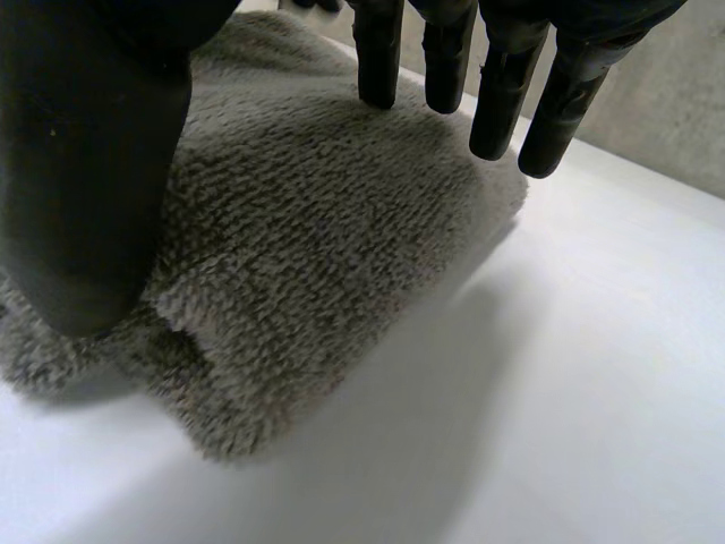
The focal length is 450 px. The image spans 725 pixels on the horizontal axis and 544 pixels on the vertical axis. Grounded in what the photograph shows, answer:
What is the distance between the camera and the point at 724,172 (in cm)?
49.8

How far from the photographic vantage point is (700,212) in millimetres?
436

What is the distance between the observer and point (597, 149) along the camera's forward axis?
543 millimetres

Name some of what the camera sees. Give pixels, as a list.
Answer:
- towel [318,228]

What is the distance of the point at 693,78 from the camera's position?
19.32 inches

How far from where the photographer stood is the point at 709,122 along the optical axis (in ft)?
1.618

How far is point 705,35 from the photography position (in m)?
0.475

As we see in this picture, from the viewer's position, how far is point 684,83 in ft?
1.630
